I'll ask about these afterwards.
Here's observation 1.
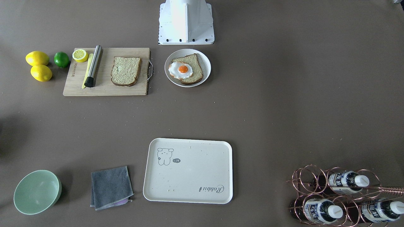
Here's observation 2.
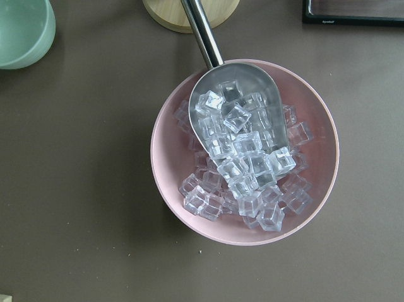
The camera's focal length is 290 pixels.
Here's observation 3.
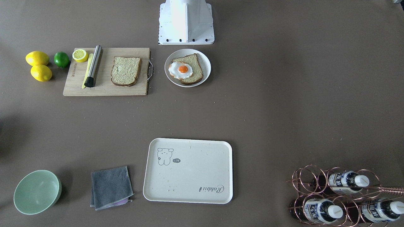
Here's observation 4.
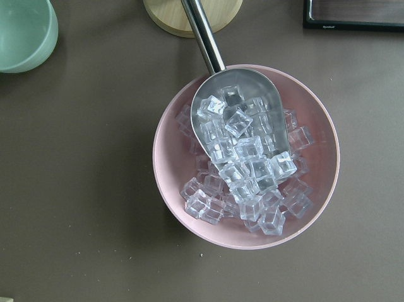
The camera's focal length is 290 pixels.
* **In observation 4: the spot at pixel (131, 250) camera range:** 40.4 cm
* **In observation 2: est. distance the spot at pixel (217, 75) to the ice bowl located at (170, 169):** 12.3 cm
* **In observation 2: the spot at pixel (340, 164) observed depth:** 39.7 cm
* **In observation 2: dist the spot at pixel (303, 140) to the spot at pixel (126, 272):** 29.3 cm
